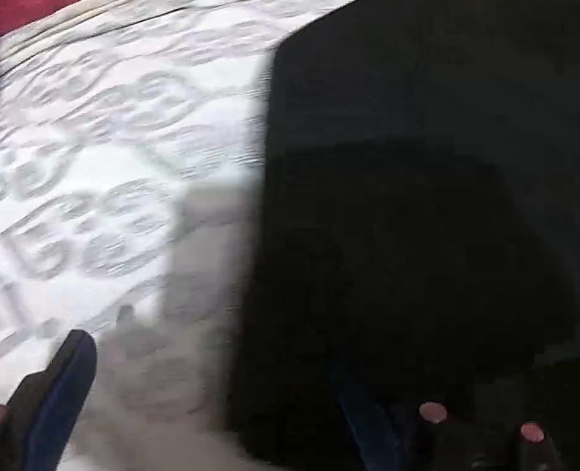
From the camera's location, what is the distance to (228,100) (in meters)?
0.233

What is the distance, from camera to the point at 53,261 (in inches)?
6.17

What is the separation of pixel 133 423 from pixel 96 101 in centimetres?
23.2

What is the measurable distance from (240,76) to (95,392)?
0.712 feet

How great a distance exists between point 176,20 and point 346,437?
1.097 ft

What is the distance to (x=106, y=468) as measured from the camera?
103 mm

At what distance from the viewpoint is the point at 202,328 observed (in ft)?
0.452

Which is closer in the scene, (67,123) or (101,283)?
(101,283)

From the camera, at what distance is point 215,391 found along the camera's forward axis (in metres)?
0.123

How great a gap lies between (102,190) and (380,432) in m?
0.172

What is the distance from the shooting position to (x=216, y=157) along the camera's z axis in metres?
0.195

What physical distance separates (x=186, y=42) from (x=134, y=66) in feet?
0.156

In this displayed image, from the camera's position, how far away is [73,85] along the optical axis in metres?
0.264

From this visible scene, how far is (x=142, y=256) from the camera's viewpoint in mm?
158

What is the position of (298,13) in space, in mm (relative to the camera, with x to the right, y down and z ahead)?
(15, -188, 292)

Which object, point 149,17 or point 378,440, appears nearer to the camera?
point 378,440

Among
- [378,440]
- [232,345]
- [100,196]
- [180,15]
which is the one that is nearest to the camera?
[378,440]

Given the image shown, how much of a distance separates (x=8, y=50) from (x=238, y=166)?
33.9 cm

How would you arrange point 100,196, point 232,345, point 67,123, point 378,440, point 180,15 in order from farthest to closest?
point 180,15
point 67,123
point 100,196
point 232,345
point 378,440

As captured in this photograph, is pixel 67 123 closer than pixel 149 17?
Yes

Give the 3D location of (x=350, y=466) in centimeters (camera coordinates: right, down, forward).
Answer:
(2.3, 7.3, 10.7)

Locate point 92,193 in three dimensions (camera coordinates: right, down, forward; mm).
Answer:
(-102, -23, 182)

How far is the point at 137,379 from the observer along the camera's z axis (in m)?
0.125
